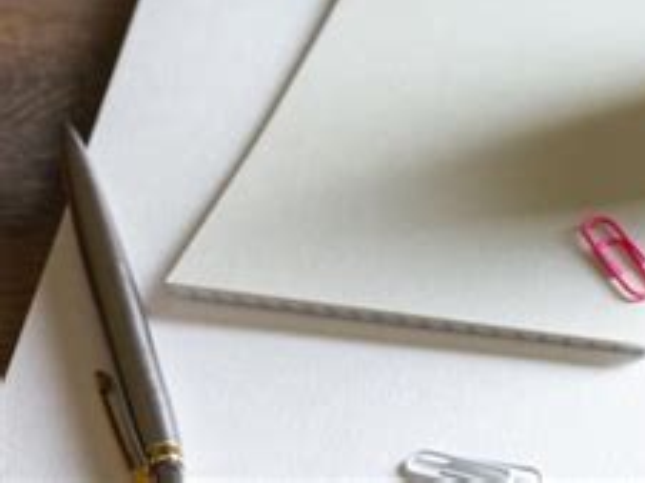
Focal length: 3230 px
width of the pen clip near (121, 418) ... 0.004 m
estimated depth of the spiral notebook near (500, 127) ... 0.705 m
